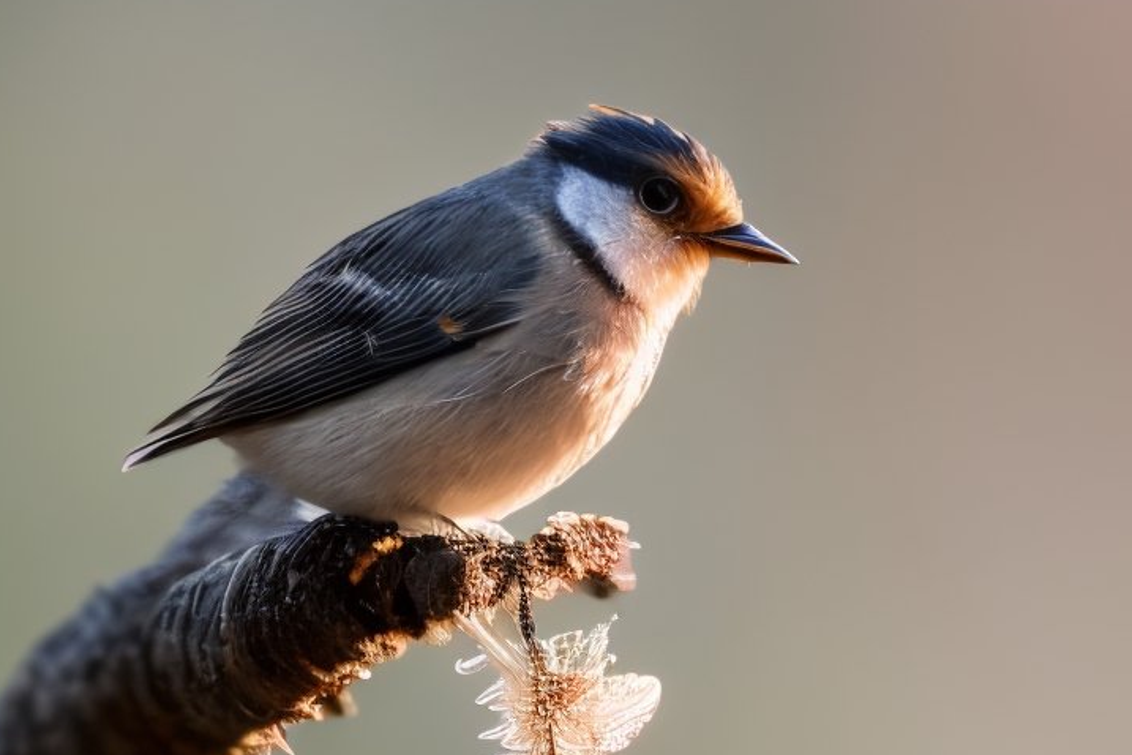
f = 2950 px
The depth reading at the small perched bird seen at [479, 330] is 16.8 inches.
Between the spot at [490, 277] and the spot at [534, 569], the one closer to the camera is the spot at [534, 569].
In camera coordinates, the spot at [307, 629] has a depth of 14.1 inches.
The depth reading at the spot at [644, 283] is 17.6 inches.
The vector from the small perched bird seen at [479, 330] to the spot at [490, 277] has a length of 0.5 inches.
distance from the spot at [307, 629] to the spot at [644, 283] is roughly 4.5 inches
